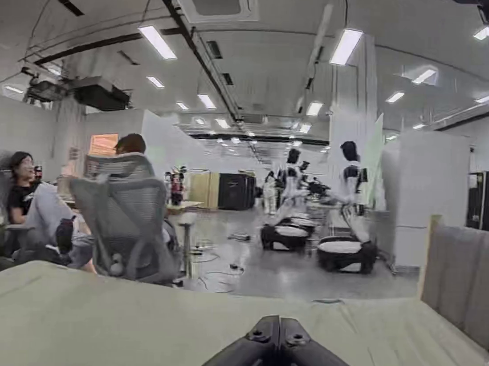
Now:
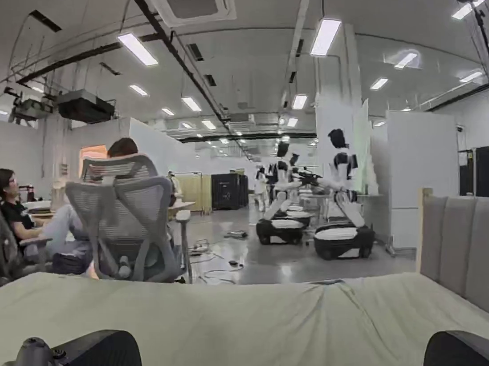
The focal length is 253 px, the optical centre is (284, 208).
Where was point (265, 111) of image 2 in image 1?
[279, 115]
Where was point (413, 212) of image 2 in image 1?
[418, 232]
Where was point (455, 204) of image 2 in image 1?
[463, 237]
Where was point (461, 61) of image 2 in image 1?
[479, 81]
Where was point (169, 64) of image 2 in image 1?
[187, 59]
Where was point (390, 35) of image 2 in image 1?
[411, 49]
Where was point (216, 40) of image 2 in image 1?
[237, 39]
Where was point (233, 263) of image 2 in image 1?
[233, 266]
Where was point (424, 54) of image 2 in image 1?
[443, 71]
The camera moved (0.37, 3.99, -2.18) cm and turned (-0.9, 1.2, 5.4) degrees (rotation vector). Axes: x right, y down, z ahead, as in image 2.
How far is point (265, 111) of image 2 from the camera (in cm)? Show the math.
Same point in image 1: (279, 115)
Lens distortion: small
Corrected for the turn = (279, 115) rotated by (0.9, -1.2, -5.4) degrees = (265, 112)
Parallax in y = 112 - 111 = 1 px, too small to triangulate
Depth by eye ≈ 763.8 cm
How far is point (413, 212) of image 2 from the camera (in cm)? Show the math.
Same point in image 1: (418, 232)
Lens distortion: too large to triangulate
Depth by eye ≈ 283.0 cm
